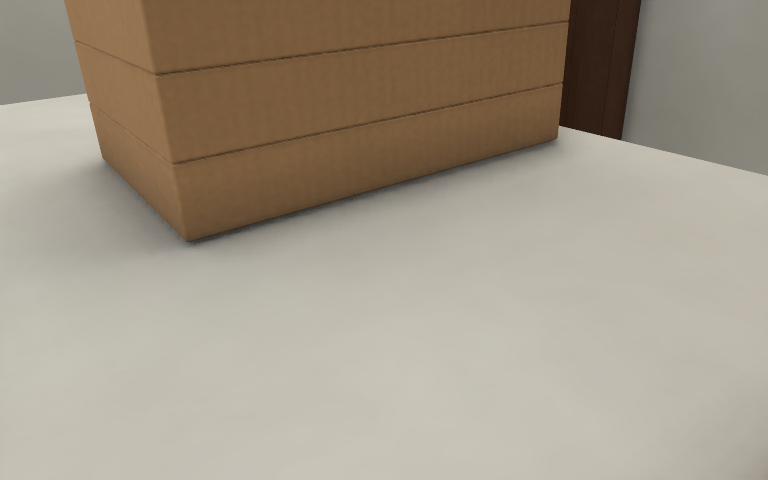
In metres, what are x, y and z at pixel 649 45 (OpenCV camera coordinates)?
(0.709, -0.519, 1.595)

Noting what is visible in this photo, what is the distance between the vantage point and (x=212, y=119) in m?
0.345

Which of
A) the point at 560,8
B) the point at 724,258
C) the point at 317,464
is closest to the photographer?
the point at 317,464

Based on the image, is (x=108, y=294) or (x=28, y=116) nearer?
(x=108, y=294)

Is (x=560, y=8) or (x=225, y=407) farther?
(x=560, y=8)

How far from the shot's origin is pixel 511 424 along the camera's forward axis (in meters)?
0.218

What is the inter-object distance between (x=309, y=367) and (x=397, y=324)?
0.160 ft

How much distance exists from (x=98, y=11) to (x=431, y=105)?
0.753 ft

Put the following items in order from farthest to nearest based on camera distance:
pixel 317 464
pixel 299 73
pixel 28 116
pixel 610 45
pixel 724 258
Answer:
pixel 610 45 > pixel 28 116 > pixel 299 73 > pixel 724 258 > pixel 317 464

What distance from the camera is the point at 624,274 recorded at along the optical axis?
0.315m

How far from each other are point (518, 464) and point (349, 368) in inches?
3.17

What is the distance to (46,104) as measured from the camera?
0.751m

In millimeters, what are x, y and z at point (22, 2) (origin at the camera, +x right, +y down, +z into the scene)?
(-734, -482, 1213)

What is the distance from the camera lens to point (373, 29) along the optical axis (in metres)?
0.388

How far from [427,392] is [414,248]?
12.8cm

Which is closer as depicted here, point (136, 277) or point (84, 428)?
point (84, 428)

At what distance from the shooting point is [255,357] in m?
0.260

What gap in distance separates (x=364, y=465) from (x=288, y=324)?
0.096 meters

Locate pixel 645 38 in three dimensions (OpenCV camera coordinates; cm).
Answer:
(70.0, -53.9, 159.8)

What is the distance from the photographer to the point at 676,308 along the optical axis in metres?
0.284

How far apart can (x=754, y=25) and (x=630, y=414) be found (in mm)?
1494

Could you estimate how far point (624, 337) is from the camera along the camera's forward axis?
10.41 inches

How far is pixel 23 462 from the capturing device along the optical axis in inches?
8.21
